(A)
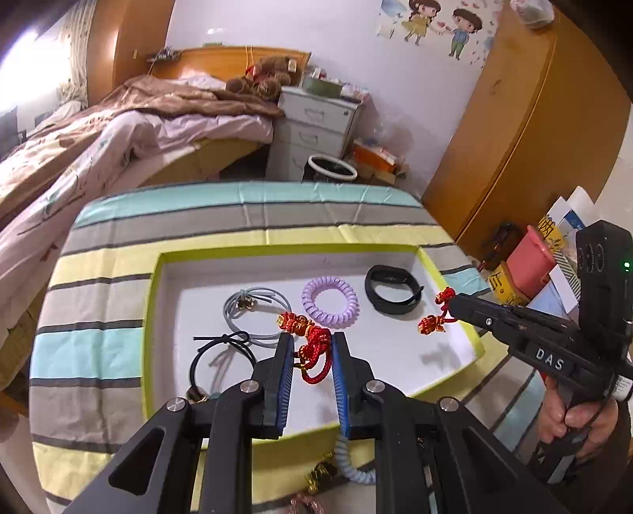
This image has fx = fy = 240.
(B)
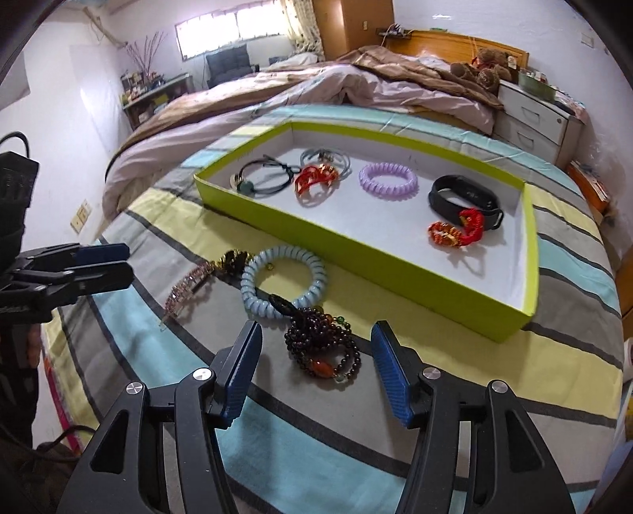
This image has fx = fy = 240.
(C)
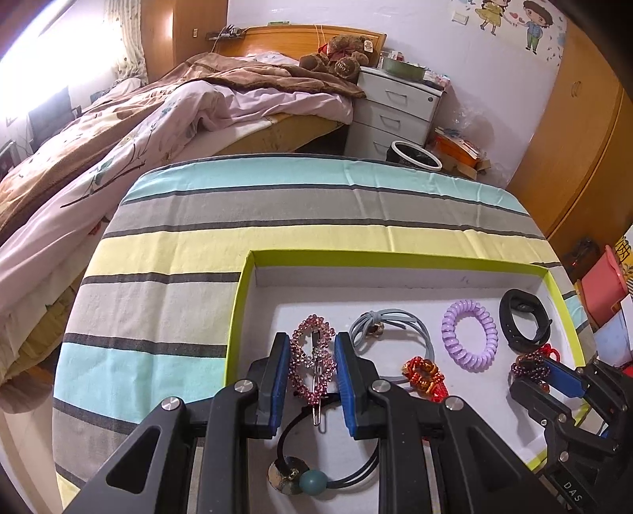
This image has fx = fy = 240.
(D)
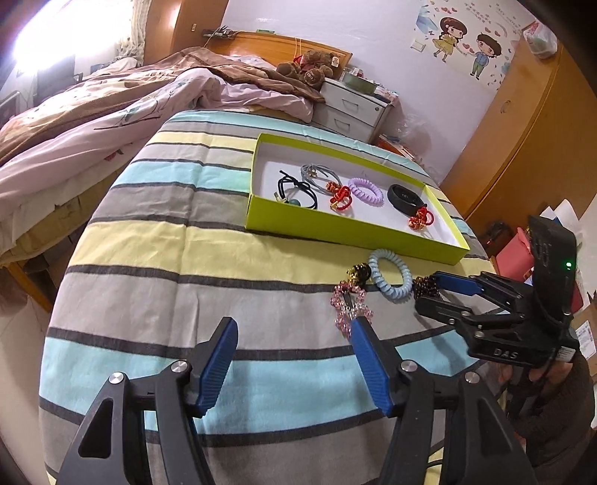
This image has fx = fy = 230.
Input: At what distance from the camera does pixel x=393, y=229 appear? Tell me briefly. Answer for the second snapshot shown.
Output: About 0.170 m.
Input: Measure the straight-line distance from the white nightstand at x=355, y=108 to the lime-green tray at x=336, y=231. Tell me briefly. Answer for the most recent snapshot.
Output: About 1.252 m.
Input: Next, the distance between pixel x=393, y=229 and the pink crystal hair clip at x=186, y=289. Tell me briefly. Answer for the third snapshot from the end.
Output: Roughly 0.158 m in a straight line.
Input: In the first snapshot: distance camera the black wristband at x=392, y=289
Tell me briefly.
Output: It's about 0.257 m away.
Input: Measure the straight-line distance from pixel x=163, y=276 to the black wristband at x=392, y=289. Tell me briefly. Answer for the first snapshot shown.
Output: Estimated: 0.228 m.
